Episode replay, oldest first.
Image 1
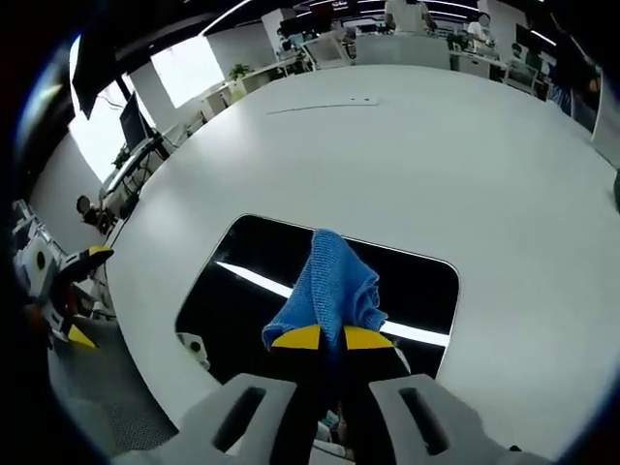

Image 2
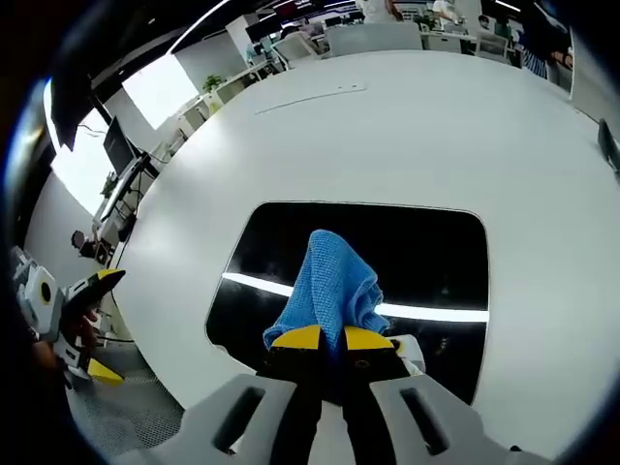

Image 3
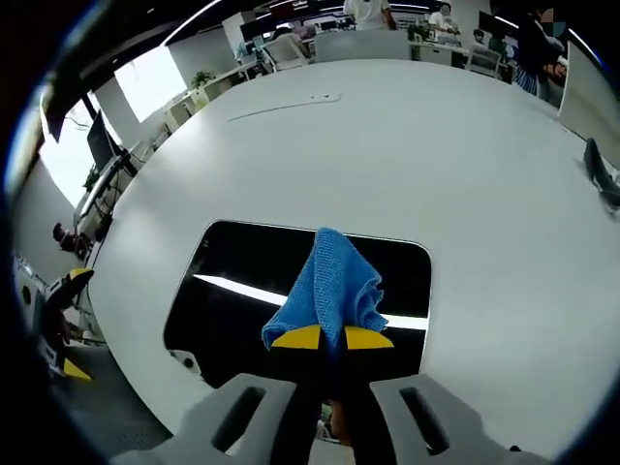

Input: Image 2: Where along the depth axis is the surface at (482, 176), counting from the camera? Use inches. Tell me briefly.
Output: The camera is 6 inches from the surface at (482, 176).
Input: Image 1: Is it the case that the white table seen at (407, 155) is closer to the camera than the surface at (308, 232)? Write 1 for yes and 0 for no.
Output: 0
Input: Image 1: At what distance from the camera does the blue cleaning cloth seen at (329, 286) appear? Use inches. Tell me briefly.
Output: Close to 4 inches.
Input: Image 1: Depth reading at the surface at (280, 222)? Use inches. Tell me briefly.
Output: I'd estimate 8 inches.
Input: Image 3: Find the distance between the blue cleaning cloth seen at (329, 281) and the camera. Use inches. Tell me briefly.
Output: Depth: 4 inches.
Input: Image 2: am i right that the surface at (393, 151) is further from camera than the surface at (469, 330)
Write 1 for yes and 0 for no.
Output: 1
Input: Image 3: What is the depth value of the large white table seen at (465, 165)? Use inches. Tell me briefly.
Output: Roughly 8 inches from the viewpoint.
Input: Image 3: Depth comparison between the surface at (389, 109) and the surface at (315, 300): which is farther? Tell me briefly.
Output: The surface at (389, 109) is further.
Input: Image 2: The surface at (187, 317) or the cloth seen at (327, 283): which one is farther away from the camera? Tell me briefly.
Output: The surface at (187, 317), it's more distant.
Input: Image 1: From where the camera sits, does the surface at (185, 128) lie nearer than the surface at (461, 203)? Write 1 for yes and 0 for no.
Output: 0
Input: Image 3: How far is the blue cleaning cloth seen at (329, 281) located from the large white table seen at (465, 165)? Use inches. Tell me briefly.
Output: Roughly 9 inches in a straight line.
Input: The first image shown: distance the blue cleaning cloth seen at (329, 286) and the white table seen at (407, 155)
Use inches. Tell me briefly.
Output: Best guess: 8 inches.
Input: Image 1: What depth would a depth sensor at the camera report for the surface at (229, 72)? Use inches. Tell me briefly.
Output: Depth: 135 inches.
